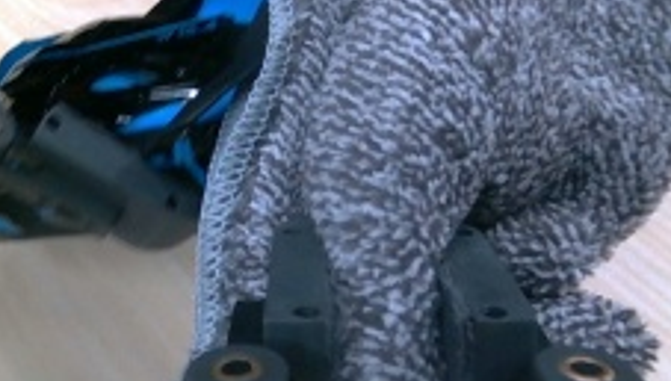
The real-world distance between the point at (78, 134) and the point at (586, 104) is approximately 9.4 centimeters.
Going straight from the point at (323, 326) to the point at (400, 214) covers 2.4 centimeters.
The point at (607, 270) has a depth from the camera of 22.4 centimeters.
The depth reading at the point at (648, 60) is 12.5 centimeters.
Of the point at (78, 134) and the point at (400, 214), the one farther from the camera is the point at (78, 134).
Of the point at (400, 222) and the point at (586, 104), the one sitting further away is the point at (586, 104).
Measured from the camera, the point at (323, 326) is 7.3 centimeters away.
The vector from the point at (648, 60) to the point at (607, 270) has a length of 11.7 centimeters.
